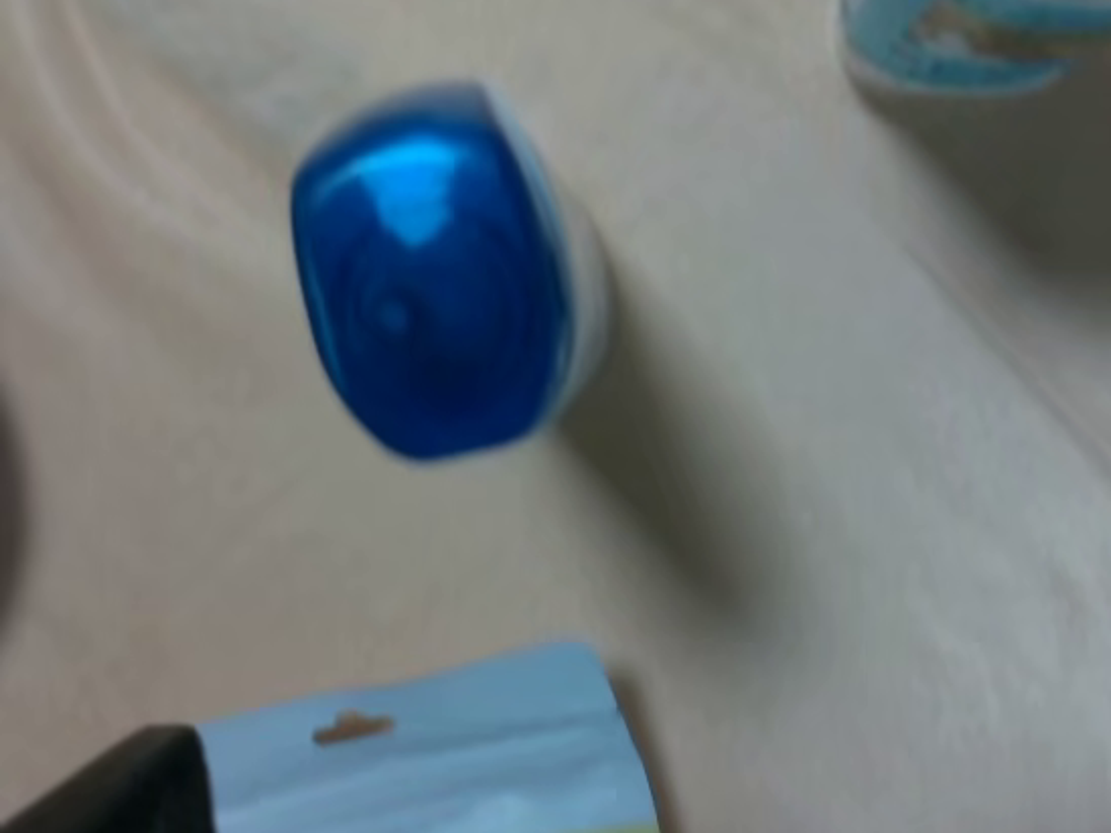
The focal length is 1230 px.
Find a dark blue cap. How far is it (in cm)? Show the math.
Pixel: (426, 228)
Endpoints: (307, 301), (560, 243)
Span in pixels = √((560 − 307)² + (301 − 243)²) = 260 px
Actual span ≈ 3.4 cm
Depth = focal length × actual span / span in pixels = 1230 × 3.4 / 260 = 16.1 cm
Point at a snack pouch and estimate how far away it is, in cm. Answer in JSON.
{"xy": [453, 819], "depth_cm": 32.4}
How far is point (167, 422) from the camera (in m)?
0.33
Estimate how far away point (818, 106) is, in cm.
31.4
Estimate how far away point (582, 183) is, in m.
0.32
